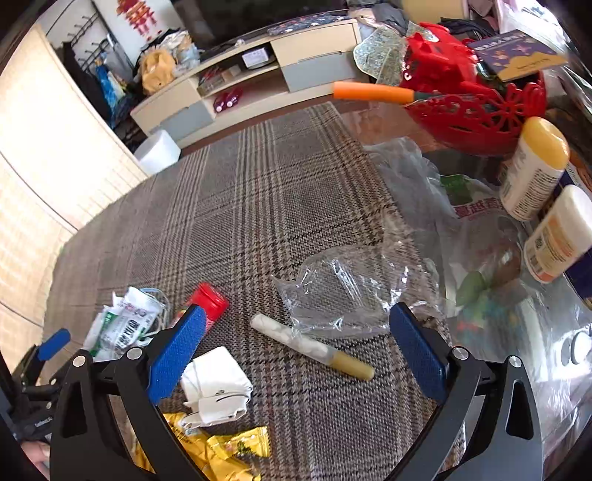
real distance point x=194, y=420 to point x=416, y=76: 398 mm
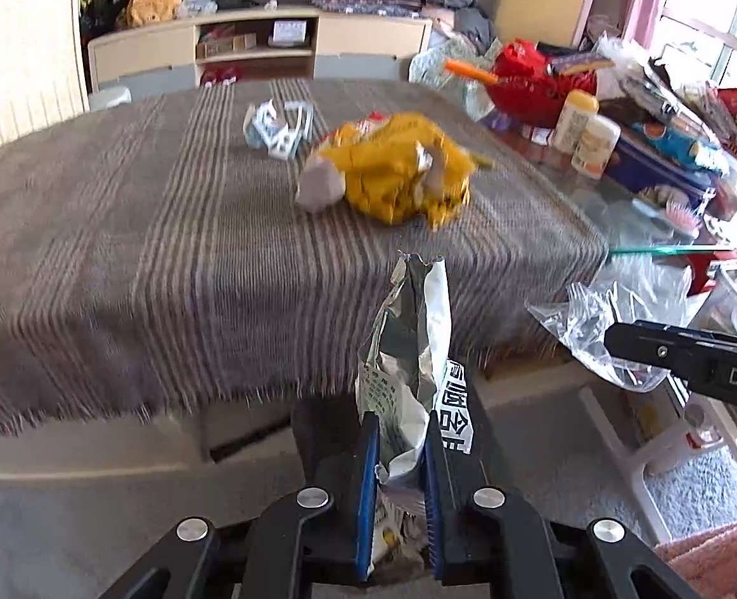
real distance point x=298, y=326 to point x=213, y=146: 256 mm
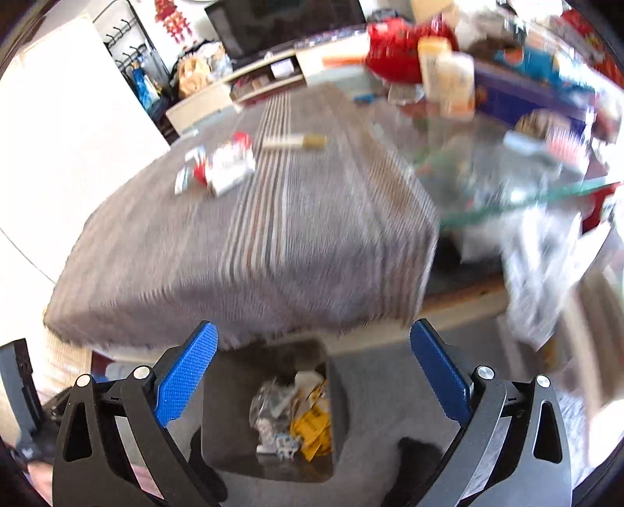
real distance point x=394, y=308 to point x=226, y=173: 238 mm
